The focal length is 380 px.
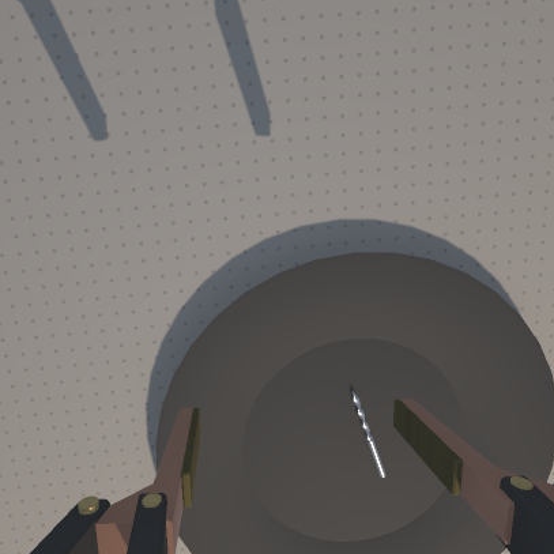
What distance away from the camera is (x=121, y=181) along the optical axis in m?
0.219

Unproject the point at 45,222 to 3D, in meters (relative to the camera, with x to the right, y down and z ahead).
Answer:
(-0.137, -0.032, 0.216)

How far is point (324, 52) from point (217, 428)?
0.762 feet

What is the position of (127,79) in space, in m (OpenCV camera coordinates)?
(-0.084, -0.109, 0.213)

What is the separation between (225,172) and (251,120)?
32mm

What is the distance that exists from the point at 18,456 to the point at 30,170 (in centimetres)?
18.5

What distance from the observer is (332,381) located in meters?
0.249

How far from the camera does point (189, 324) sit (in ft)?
0.771

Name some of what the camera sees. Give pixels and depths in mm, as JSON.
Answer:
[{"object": "plate", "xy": [309, 448], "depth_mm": 253}]

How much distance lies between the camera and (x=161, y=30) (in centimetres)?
21.3

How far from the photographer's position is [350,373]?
0.819 feet

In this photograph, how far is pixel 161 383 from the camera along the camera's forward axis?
0.778ft

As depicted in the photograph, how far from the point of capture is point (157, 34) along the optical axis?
0.213 meters

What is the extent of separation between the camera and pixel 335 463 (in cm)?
25.7

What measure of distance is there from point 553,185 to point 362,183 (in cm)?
11.8
